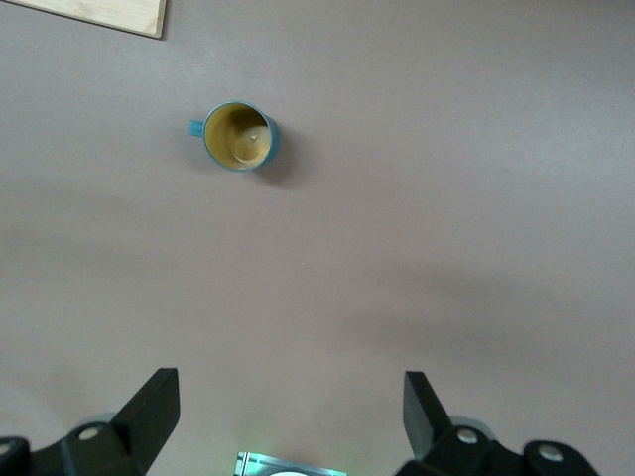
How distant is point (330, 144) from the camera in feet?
1.769

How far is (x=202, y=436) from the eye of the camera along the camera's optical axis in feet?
2.142

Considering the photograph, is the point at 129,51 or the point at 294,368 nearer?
the point at 129,51

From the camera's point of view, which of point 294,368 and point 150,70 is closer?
point 150,70

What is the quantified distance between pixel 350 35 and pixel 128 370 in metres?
0.618

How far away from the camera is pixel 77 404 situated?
64.8 centimetres

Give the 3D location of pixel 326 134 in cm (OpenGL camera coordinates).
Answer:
(1.0, 14.7, -53.6)

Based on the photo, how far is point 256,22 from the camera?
1.665ft

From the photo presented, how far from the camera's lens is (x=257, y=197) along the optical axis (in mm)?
560

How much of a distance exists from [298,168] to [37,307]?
478 mm

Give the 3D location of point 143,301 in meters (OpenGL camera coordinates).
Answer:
(-0.279, -0.099, -0.603)

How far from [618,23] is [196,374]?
780mm

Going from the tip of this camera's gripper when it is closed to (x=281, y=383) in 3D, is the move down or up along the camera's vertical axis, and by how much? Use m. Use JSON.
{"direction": "down", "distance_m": 0.175}

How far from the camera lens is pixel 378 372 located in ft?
2.005

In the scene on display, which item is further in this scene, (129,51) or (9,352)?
(9,352)

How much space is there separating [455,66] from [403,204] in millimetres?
196

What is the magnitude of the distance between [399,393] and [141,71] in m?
0.615

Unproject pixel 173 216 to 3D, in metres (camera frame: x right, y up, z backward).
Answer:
(-0.219, 0.034, -0.571)

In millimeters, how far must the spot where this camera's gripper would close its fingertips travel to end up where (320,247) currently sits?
411

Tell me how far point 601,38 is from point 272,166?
464 millimetres

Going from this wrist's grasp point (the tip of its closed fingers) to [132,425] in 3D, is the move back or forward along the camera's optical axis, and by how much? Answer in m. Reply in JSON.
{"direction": "back", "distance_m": 0.050}

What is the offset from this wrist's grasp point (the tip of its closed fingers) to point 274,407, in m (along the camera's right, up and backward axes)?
(-0.065, -0.218, -0.470)

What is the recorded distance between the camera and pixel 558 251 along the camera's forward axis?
55.6cm

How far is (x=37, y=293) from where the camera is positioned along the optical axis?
0.606 m

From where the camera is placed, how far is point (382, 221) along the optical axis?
0.559m
